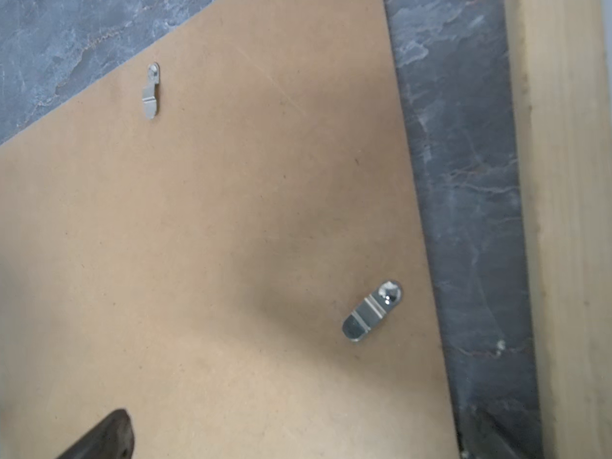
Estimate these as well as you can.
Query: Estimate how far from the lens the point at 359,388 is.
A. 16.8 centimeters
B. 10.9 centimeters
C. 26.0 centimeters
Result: B
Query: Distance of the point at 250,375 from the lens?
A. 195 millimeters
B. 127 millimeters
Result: B
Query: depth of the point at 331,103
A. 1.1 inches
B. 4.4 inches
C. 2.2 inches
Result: B
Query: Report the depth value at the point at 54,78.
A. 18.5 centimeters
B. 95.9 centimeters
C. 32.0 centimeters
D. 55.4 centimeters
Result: A
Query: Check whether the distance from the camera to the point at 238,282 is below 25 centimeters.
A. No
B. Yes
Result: B
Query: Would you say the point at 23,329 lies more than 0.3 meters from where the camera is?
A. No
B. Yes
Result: A
